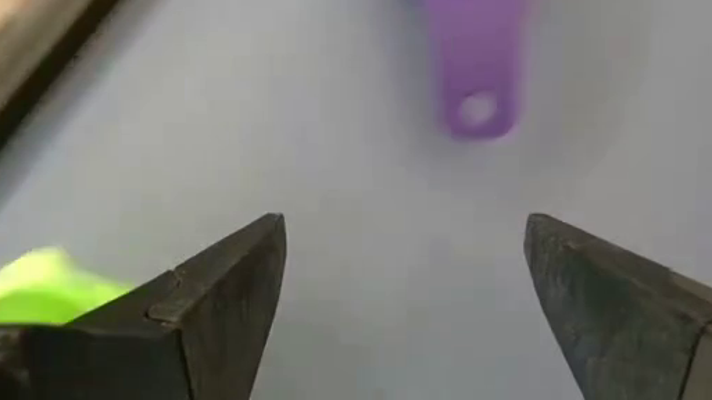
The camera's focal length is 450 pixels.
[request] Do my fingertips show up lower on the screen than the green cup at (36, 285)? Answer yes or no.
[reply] no
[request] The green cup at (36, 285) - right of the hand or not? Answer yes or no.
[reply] no
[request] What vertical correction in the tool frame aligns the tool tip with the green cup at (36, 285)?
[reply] 3.7 centimeters down
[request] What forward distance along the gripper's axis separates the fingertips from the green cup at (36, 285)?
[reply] about 2.8 centimeters
